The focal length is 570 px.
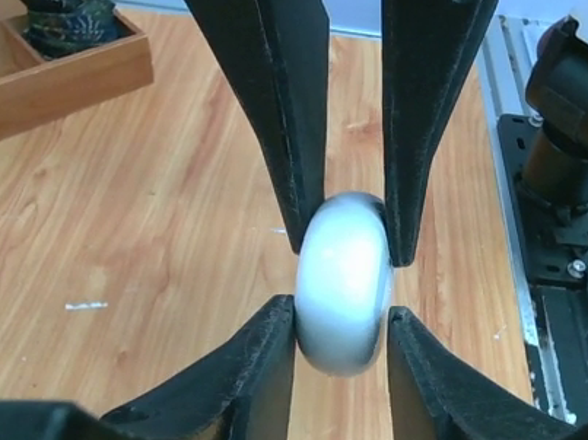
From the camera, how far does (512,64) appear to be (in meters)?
0.62

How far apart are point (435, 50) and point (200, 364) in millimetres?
70

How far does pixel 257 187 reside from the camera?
46.5 cm

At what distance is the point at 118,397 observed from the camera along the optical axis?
1.113 feet

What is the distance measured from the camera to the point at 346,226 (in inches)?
5.33

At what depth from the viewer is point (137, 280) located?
0.40 metres

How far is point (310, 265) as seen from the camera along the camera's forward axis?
0.13m

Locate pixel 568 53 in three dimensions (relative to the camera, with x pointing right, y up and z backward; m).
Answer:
(0.185, 0.113, -0.373)

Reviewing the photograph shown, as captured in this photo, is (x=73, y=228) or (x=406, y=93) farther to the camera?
(x=73, y=228)

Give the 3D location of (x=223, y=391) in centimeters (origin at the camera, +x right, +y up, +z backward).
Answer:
(-1.0, -2.6, -8.5)

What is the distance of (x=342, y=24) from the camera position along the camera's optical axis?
0.71 metres

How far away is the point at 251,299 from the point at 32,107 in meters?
0.25

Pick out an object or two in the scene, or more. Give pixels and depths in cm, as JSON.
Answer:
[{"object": "wooden worktop", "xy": [158, 178], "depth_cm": 46.5}]

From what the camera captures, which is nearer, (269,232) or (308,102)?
(308,102)

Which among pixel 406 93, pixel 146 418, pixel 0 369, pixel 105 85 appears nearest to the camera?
pixel 146 418

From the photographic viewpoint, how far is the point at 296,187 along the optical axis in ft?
0.45

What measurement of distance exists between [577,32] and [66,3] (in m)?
0.40

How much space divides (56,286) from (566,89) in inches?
14.50
